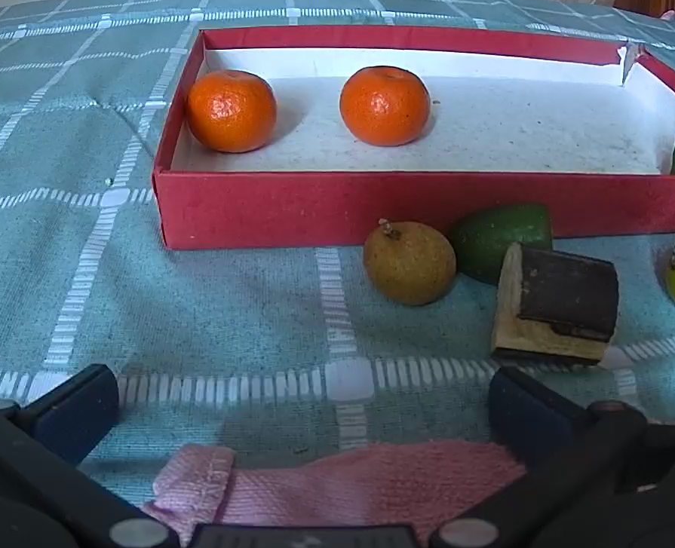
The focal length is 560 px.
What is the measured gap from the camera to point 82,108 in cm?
30.8

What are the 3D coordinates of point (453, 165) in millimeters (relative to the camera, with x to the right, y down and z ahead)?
(56, -52, 265)

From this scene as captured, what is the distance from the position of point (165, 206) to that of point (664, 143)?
29.8 cm

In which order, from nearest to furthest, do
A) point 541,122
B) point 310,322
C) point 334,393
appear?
1. point 334,393
2. point 310,322
3. point 541,122

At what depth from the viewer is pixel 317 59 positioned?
34.0cm

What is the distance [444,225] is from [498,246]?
28 millimetres

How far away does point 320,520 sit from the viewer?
11.2cm

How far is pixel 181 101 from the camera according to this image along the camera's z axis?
0.797ft

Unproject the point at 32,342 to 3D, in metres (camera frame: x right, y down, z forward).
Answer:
(-0.099, 0.024, 0.164)

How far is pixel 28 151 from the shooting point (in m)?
0.264

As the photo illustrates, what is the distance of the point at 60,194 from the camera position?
23.3cm

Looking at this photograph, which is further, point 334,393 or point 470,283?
point 470,283

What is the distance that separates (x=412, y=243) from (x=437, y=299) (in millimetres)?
24

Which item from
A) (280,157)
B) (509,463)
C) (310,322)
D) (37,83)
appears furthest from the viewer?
(37,83)

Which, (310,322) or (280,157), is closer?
(310,322)

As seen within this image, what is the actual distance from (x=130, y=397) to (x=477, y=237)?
124mm

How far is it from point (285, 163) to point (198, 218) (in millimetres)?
74

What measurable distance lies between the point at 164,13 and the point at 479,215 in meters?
0.416

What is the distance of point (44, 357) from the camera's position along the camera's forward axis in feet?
0.525

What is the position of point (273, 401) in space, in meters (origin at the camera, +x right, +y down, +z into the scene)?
(-0.018, 0.036, 0.156)

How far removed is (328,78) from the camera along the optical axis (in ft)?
1.126

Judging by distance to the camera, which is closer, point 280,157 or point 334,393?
point 334,393

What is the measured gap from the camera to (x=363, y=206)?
0.648ft
